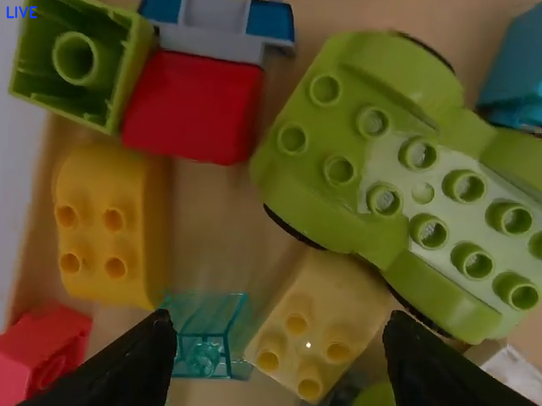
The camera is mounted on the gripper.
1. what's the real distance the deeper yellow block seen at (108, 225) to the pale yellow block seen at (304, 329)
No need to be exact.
Going straight from the deeper yellow block seen at (108, 225) to the pale yellow block seen at (304, 329) covers 74 mm.
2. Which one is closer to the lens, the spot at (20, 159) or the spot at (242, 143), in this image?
In this photo, of the spot at (20, 159) and the spot at (242, 143), the one closer to the camera is the spot at (242, 143).
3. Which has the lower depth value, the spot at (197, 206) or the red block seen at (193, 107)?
Checking the spot at (197, 206) against the red block seen at (193, 107), the one with less depth is the red block seen at (193, 107).
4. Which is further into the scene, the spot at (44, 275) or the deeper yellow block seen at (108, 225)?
Of the spot at (44, 275) and the deeper yellow block seen at (108, 225), the camera is farther from the spot at (44, 275).
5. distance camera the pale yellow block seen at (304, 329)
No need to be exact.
In camera coordinates, the pale yellow block seen at (304, 329) has a depth of 112 mm.
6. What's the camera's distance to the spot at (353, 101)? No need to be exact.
The range from the camera to the spot at (353, 101) is 94 mm.
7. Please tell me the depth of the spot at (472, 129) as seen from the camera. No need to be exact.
Along the camera's viewing axis, the spot at (472, 129) is 93 mm out.
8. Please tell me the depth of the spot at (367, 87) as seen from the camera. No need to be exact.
The z-distance from the camera to the spot at (367, 87) is 92 mm.
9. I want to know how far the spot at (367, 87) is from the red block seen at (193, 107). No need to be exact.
In the real scene, the spot at (367, 87) and the red block seen at (193, 107) are separated by 48 mm, point to point.
